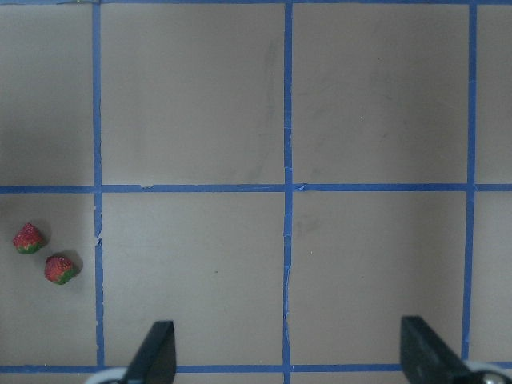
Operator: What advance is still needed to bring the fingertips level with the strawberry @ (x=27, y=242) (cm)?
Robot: 28.3
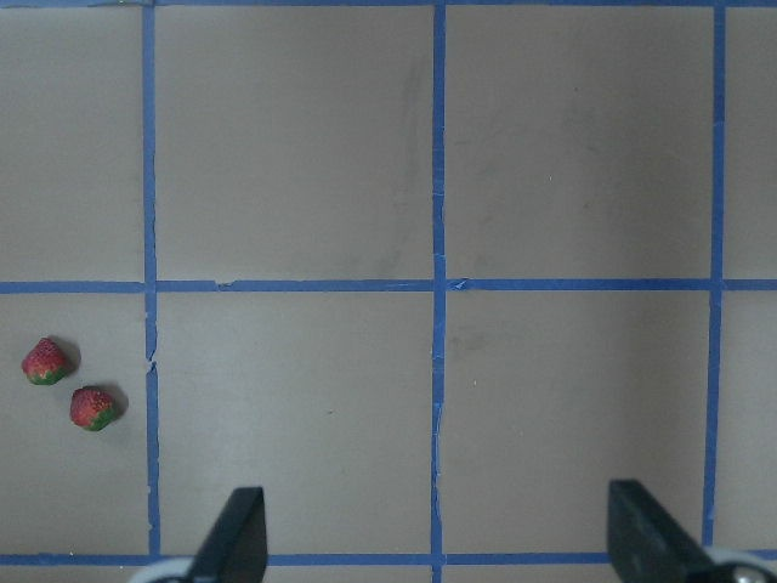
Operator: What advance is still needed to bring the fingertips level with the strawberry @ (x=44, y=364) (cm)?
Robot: 28.4
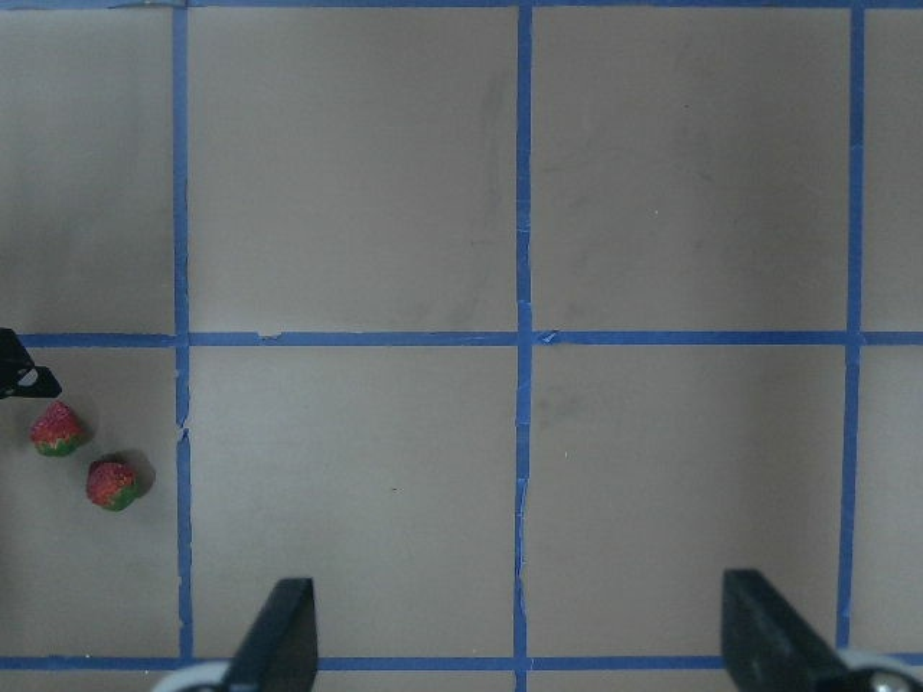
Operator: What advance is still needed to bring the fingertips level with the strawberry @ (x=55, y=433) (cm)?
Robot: 28.5
